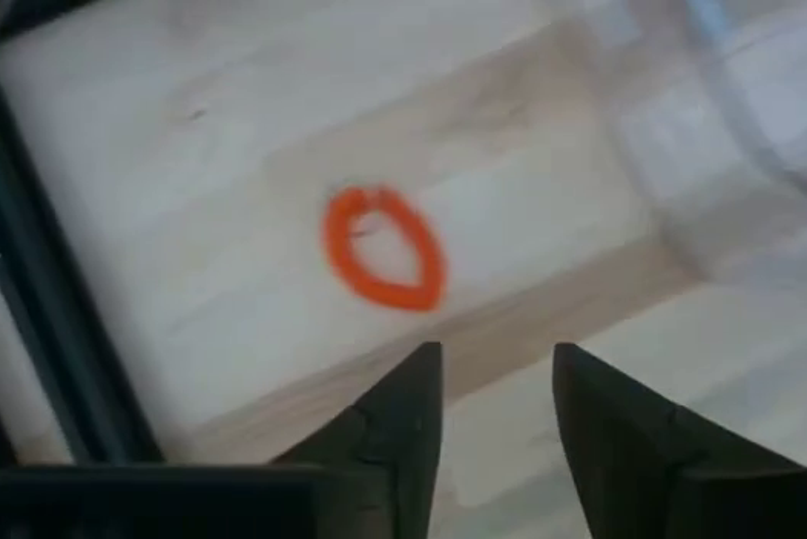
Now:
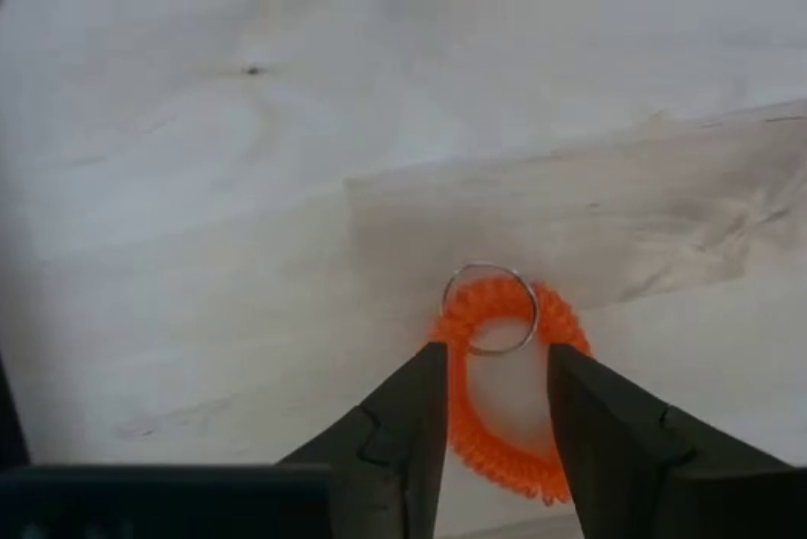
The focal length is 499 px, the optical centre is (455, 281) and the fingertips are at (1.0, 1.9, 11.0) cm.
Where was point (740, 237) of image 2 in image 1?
[494, 132]
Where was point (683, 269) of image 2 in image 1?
[465, 158]
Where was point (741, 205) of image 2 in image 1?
[489, 110]
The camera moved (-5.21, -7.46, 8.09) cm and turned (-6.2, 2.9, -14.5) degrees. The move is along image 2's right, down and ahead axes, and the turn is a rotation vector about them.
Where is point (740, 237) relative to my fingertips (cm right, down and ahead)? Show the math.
Match in image 1: (494, 132)
Lens distortion: small
Corrected for the turn = (494, 132) rotated by (6.2, -2.9, 14.5) degrees = (514, 84)
Parallax in x = 514 - 740 = -226 px
Pixels from centre = 514 - 455 = 59 px
Depth = (focal length × move right - pixels from centre × move ahead) / parallax = (499 × (-5.21) - 59 × 8.09) / (-226) = (-2599.79 - 477.31) / (-226) = -3077.1 / (-226) = 13.6 cm
Right of the camera = (x - centre x) × depth / focal length = (740 - 455) × 13.6 / 499 = 7.8 cm
Down from the camera = (y - centre y) × depth / focal length = (237 - 281) × 13.6 / 499 = -1.2 cm
Offset = (right, down, depth) - fingertips = (7.8, -1.2, 13.6) - (1.0, 1.9, 11.0) = (6.8, -3.1, 2.6) cm
Between the fingers? no
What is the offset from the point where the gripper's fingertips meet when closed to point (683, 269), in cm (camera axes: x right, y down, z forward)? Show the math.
Match in image 1: (465, 158)
Lens distortion: small
Corrected for the turn = (465, 158) rotated by (6.2, -2.9, 14.5) degrees = (478, 103)
Parallax in x = 478 - 683 = -205 px
Pixels from centre = 478 - 455 = 23 px
Depth = (focal length × move right - pixels from centre × move ahead) / parallax = (499 × (-5.21) - 23 × 8.09) / (-205) = (-2599.79 - 186.07) / (-205) = -2785.86 / (-205) = 13.6 cm
Right of the camera = (x - centre x) × depth / focal length = (683 - 455) × 13.6 / 499 = 6.2 cm
Down from the camera = (y - centre y) × depth / focal length = (269 - 281) × 13.6 / 499 = -0.3 cm
Offset = (right, down, depth) - fingertips = (6.2, -0.3, 13.6) - (1.0, 1.9, 11.0) = (5.2, -2.2, 2.6) cm
Between the fingers? no
